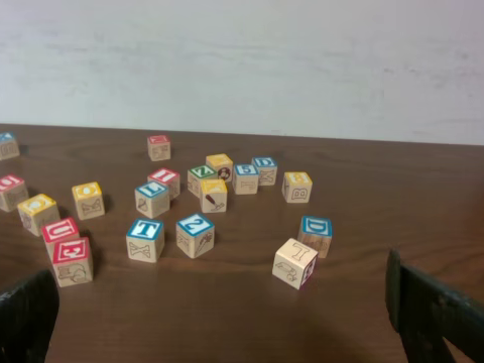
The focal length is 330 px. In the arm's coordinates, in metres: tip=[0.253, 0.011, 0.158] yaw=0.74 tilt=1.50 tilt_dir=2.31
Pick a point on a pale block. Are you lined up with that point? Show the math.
Pale block: pixel (145, 236)
Going straight down, the gripper lands: below the picture
Offset right in the picture ≈ -0.071 m
Offset up in the picture ≈ 0.186 m
Picture right, in the arm's axes = (cos(yaw), sin(yaw)) = (cos(0.74), sin(0.74)) = (0.738, 0.674)
Picture up, in the arm's axes = (-sin(yaw), cos(yaw)) = (-0.674, 0.738)
Move = offset right × picture right + offset up × picture up = -0.071 × (0.738, 0.674) + 0.186 × (-0.674, 0.738) = (-0.178, 0.089) m
Target = tip + move = (0.253, 0.011) + (-0.178, 0.089) = (0.075, 0.100) m
Length of the move = √((-0.178)² + 0.089²) = 0.199 m
Lined up (within 0.02 m)? 0.199 ≥ 0.02, so no
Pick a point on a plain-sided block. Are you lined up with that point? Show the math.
Plain-sided block: pixel (8, 190)
Going straight down, the gripper lands: below the picture
Offset right in the picture ≈ -0.246 m
Offset up in the picture ≈ 0.256 m
Picture right, in the arm's axes = (cos(yaw), sin(yaw)) = (cos(0.74), sin(0.74)) = (0.738, 0.674)
Picture up, in the arm's axes = (-sin(yaw), cos(yaw)) = (-0.674, 0.738)
Move = offset right × picture right + offset up × picture up = -0.246 × (0.738, 0.674) + 0.256 × (-0.674, 0.738) = (-0.354, 0.023) m
Target = tip + move = (0.253, 0.011) + (-0.354, 0.023) = (-0.101, 0.034) m
Length of the move = √((-0.354)² + 0.023²) = 0.355 m
Lined up (within 0.02 m)? 0.355 ≥ 0.02, so no
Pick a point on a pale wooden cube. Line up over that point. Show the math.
Pale wooden cube: pixel (295, 257)
Going straight down, the gripper lands: below the picture
Offset right in the picture ≈ 0.072 m
Offset up in the picture ≈ 0.167 m
Picture right, in the arm's axes = (cos(yaw), sin(yaw)) = (cos(0.74), sin(0.74)) = (0.738, 0.674)
Picture up, in the arm's axes = (-sin(yaw), cos(yaw)) = (-0.674, 0.738)
Move = offset right × picture right + offset up × picture up = 0.072 × (0.738, 0.674) + 0.167 × (-0.674, 0.738) = (-0.059, 0.172) m
Target = tip + move = (0.253, 0.011) + (-0.059, 0.172) = (0.194, 0.183) m
Length of the move = √((-0.059)² + 0.172²) = 0.182 m
Lined up already (within 0.02 m)? 0.182 ≥ 0.02, so no
